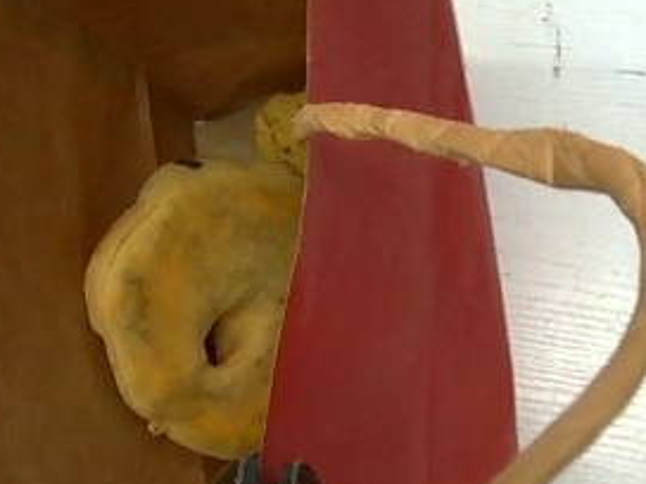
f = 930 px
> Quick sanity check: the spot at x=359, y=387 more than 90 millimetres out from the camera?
Yes
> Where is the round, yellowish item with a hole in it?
It is inside the paper bag.
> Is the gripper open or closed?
It looks slightly open, though only the tips show.
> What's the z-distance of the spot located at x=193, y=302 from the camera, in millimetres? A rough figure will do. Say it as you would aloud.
Three hundred nineteen millimetres
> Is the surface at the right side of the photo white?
Yes, the surface on the right is white.
